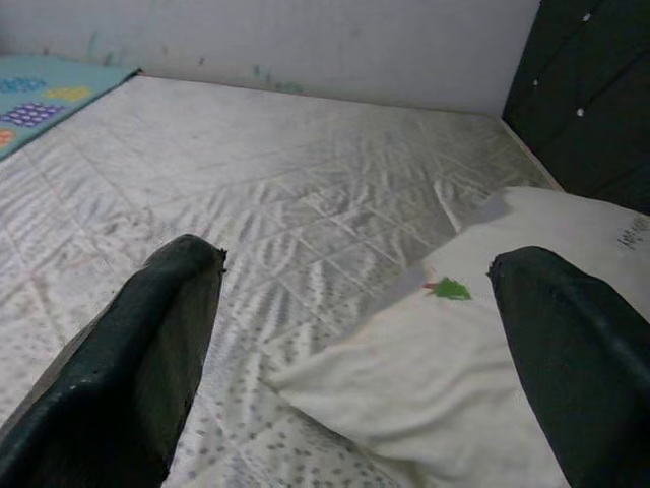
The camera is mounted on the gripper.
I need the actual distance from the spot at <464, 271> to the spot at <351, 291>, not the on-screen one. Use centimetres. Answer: 20.8cm.
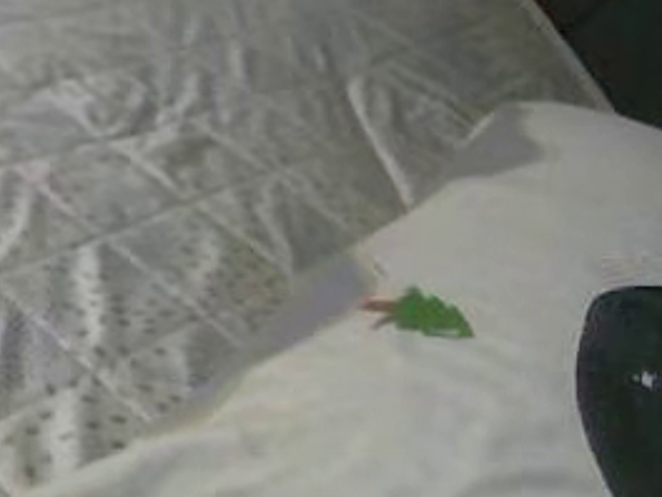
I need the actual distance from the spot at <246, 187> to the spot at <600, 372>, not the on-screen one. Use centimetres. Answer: 72.0cm.
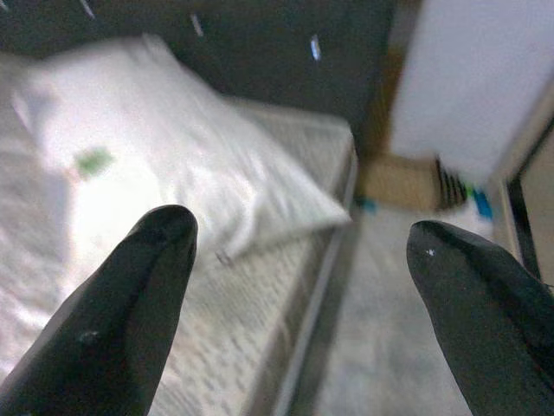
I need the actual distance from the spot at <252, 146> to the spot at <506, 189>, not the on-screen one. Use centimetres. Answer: 107.6cm.
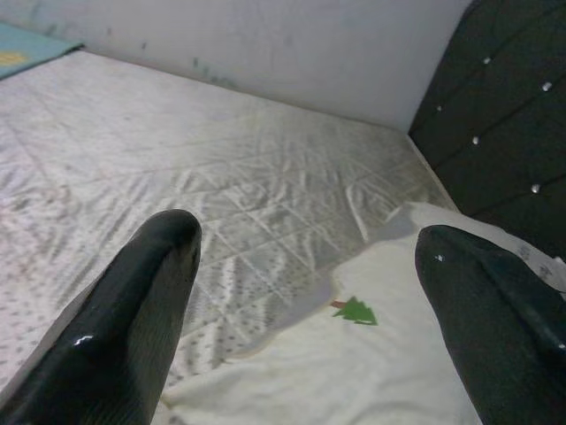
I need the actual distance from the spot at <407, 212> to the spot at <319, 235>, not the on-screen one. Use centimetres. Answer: 18.0cm.
